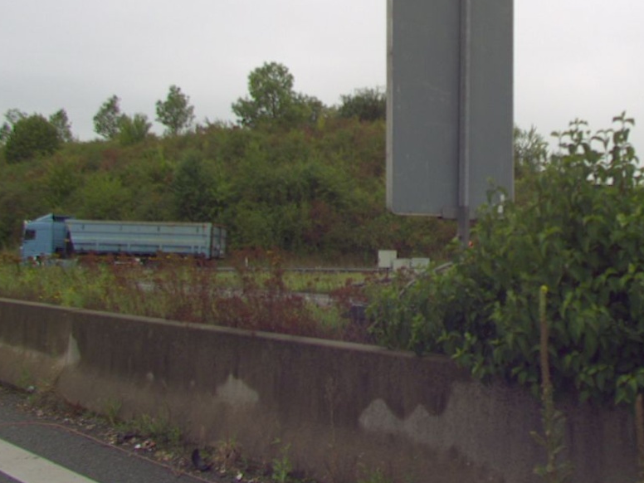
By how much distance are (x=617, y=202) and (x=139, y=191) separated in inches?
2877

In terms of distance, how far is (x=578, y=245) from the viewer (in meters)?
3.46

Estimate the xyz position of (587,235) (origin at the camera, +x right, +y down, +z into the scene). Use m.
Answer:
(1.27, -0.03, 3.84)

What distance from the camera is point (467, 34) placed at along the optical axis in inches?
219

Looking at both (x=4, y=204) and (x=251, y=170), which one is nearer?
(x=251, y=170)

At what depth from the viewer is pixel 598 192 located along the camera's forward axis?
12.0 ft

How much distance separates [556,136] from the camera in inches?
154

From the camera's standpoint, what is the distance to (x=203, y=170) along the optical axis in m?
72.8

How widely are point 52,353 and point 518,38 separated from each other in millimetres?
5036

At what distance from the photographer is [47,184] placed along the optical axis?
273 feet

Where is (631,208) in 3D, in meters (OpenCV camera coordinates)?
(1.36, -0.14, 3.52)

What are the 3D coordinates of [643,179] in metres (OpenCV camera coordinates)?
(1.52, -0.28, 3.77)

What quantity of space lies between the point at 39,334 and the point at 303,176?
60068 millimetres

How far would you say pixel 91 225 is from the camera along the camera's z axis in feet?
189

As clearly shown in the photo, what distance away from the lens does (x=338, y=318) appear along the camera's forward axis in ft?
19.9

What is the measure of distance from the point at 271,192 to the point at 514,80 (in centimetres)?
6164

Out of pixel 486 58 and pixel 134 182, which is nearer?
pixel 486 58

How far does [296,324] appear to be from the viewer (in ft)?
17.4

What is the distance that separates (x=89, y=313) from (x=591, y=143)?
512 centimetres

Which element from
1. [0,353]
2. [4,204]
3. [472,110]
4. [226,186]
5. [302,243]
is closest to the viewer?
[472,110]

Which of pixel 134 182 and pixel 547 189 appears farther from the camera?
pixel 134 182

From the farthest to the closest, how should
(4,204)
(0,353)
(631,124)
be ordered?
(4,204), (0,353), (631,124)

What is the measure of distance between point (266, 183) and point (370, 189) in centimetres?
893
